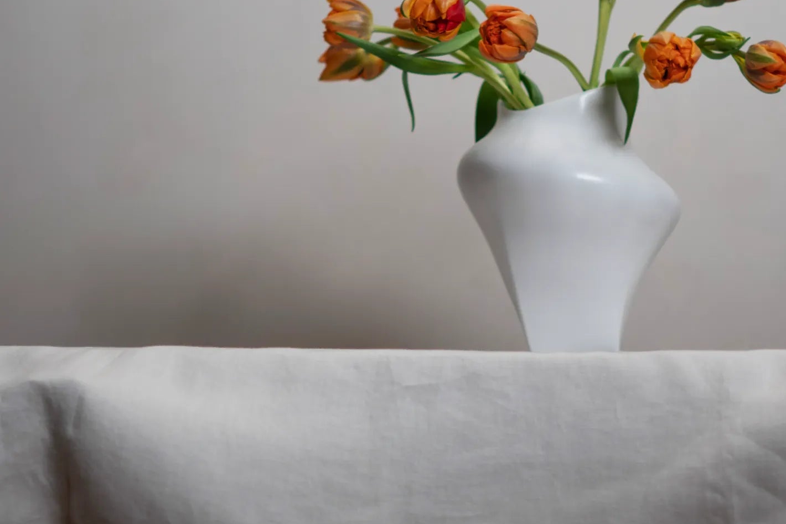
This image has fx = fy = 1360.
- how far is the green leaf @ column 403, row 58 from the tulip flower arrangement @ column 515, row 32 in real life
[cm]
- Roughly 12 cm.
- Estimate the camera's range to the green stem @ column 601, row 35. [cm]
- Roughly 144 cm.
- Not the pixel distance, the real one: how far is the white ceramic vase @ column 568, row 216 from the green stem @ column 601, row 35? [cm]
- Roughly 25 cm.
- How far is the curved vase rim @ column 559, row 100 from where the picture was taken? [cm]
- Roughly 135 cm.
- distance camera the green leaf @ column 403, row 58
[cm]
- Roughly 133 cm.
- depth of the white ceramic vase @ column 568, row 216
[cm]
- Roughly 129 cm.
- Say whether the tulip flower arrangement @ column 515, row 32 is located less than 200 cm from the camera that shot this.
- Yep.
